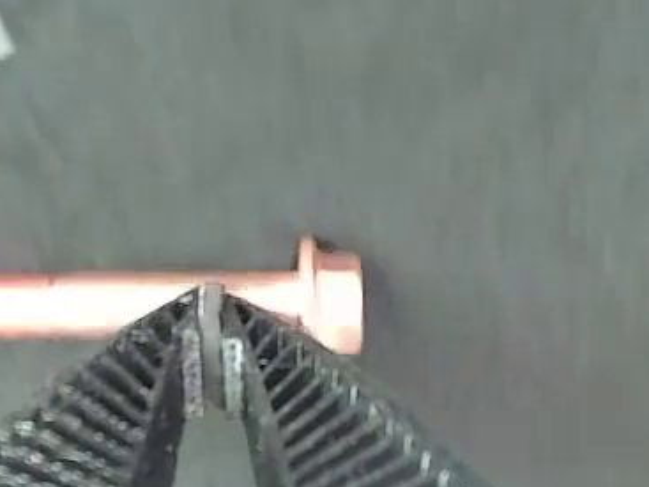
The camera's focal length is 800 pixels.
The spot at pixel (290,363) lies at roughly 4 in from the camera.
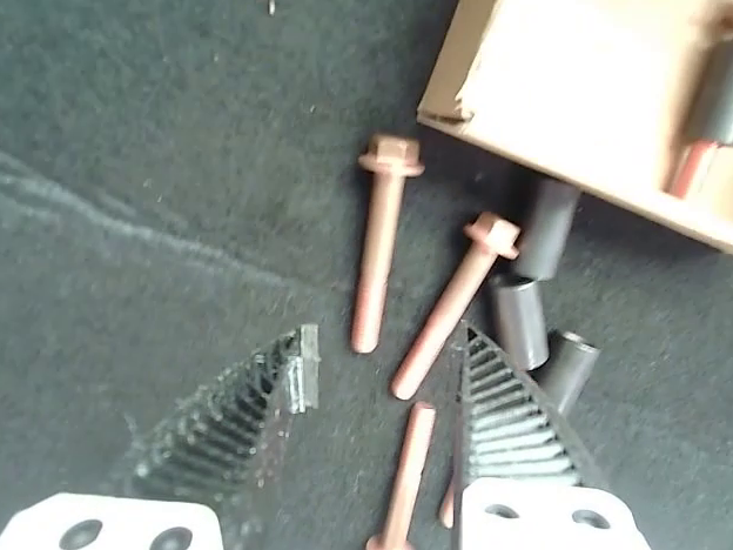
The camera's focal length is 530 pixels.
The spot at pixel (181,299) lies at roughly 6 in from the camera.
